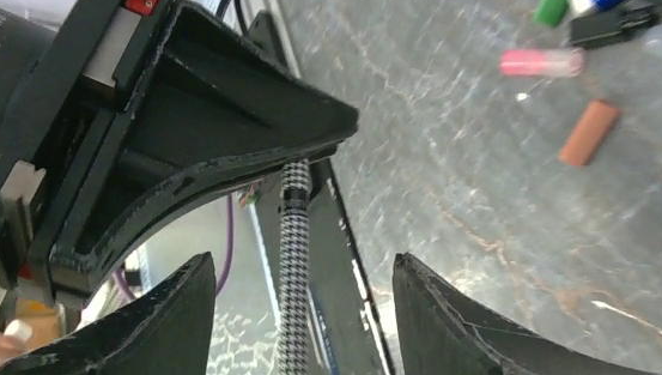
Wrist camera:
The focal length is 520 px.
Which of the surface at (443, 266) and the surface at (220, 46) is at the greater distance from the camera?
The surface at (443, 266)
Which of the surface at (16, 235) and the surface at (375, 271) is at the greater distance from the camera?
The surface at (375, 271)
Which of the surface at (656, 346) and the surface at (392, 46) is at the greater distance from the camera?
The surface at (392, 46)
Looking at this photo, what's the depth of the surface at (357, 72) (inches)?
Roughly 15.4 inches
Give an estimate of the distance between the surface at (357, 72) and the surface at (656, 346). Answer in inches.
Roughly 10.1 inches
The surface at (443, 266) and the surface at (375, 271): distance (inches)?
Roughly 2.5 inches
